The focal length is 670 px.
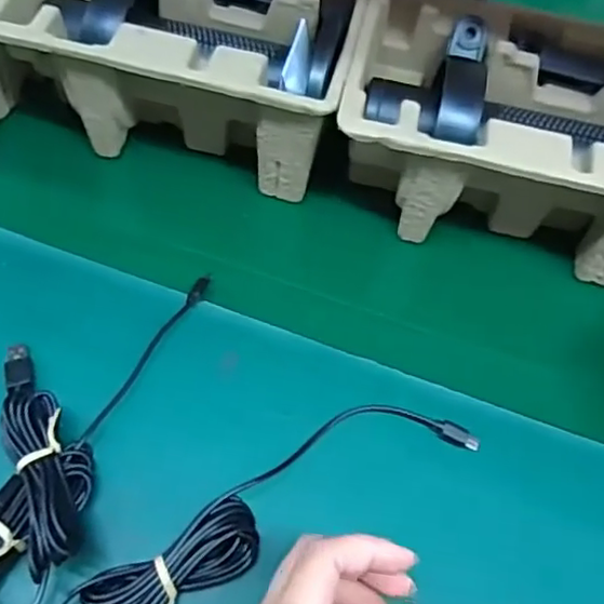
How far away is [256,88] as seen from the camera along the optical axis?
1.241ft

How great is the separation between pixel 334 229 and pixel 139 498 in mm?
235

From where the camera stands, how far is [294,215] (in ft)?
1.650

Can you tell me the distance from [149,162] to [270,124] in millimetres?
134

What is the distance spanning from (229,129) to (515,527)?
1.021 feet

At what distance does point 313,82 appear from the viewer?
15.83 inches

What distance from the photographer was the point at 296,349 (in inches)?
16.44

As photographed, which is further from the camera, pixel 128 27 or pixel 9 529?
pixel 128 27

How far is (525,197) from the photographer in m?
0.443

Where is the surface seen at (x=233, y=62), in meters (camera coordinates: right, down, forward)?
(-0.040, -0.141, 0.384)

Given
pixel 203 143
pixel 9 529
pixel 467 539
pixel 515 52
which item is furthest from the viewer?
pixel 203 143

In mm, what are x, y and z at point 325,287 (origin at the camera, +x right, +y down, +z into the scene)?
(18, -11, 510)

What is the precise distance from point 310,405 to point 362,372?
3.8cm

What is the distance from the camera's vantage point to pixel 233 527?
34.8 cm

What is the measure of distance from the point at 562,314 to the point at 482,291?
0.056m

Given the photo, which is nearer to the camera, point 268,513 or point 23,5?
point 268,513

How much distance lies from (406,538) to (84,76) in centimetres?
33.3

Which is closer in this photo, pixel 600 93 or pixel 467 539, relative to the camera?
pixel 467 539

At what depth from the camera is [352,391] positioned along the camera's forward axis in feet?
1.364

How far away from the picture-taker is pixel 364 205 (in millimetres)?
491

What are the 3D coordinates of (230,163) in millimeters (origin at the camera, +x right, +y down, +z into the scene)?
(-53, -104, 494)

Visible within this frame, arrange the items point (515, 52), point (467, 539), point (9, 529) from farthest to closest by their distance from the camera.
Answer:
point (515, 52)
point (467, 539)
point (9, 529)

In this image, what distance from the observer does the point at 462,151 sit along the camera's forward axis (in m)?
0.367
